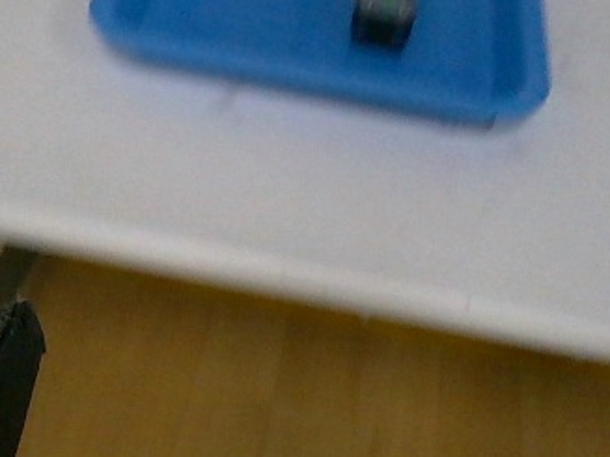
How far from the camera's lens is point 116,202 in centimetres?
37.1

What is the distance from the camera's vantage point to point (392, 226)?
1.257ft

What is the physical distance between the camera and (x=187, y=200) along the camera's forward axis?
376 mm

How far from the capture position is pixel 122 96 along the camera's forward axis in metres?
0.413

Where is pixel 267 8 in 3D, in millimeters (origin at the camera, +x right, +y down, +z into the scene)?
(-24, -143, 472)

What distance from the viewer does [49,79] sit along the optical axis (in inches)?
16.34

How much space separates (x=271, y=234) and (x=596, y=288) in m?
0.162

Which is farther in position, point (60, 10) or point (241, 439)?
point (241, 439)

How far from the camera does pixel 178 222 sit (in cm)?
36.8

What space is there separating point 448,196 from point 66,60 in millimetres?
232

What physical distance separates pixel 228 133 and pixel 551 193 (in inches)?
7.01

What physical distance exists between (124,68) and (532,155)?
240 millimetres

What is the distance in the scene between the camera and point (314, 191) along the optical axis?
391mm

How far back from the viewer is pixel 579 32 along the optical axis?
1.621 feet

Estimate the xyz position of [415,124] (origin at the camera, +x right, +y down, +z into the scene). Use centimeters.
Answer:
(6.3, -6.0, 42.8)

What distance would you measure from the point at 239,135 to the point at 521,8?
0.196 metres

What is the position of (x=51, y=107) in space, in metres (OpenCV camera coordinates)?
(-0.141, -0.067, 0.403)

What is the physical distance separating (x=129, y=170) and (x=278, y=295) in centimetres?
10.1

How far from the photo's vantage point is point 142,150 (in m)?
0.393
